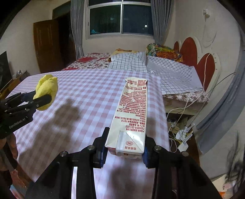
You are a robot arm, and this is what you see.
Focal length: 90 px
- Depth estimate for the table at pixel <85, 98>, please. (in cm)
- approximately 26.1 cm
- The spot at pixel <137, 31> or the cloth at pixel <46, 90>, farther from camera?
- the spot at pixel <137, 31>
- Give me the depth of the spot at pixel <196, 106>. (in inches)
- approximately 29.4 in
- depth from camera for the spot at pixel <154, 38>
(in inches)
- approximately 63.5 in
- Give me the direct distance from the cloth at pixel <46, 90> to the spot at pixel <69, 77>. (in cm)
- approximately 28.6 cm
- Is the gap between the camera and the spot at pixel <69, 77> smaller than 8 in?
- nope
